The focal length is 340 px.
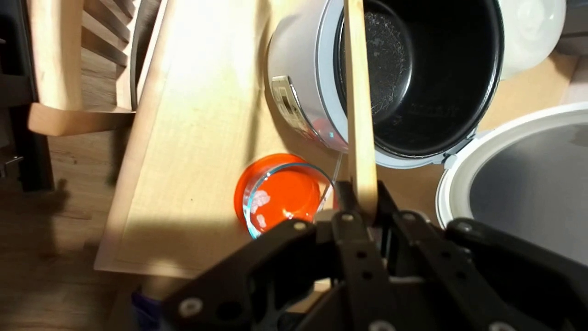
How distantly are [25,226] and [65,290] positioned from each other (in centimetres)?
29.6

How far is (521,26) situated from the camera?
1.962ft

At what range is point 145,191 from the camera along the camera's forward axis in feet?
1.704

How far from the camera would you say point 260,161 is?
0.579m

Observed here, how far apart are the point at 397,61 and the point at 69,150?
1237 mm

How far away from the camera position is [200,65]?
517 mm

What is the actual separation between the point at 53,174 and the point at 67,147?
10.6 cm

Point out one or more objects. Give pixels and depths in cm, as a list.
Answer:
- handle [361,100]: 16.8 cm

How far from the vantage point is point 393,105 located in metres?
0.561

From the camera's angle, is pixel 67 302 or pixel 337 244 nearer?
pixel 337 244

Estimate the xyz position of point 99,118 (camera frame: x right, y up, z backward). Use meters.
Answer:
(-0.291, 0.070, -0.499)

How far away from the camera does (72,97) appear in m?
0.396

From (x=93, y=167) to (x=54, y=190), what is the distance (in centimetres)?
15.1

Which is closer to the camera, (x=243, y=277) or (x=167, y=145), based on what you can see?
(x=243, y=277)

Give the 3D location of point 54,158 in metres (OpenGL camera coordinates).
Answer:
(-0.887, 0.030, -1.233)

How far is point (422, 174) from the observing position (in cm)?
74.5

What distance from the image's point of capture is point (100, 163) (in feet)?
4.285

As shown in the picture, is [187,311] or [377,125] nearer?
[187,311]
